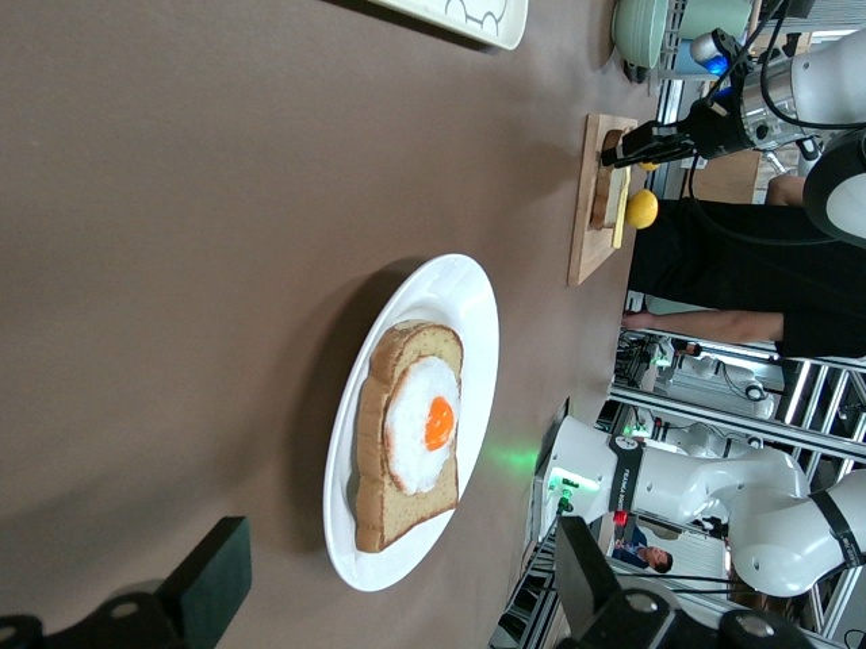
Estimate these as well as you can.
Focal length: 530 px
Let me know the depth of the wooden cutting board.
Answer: Estimated at 82.3 cm.
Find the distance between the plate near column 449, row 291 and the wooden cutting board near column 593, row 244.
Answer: Roughly 53.3 cm.
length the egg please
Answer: Probably 8.7 cm.
